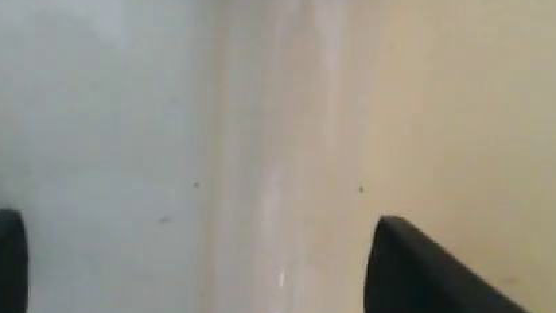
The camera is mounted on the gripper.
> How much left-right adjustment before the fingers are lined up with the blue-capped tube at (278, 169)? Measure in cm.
Right 1.6 cm
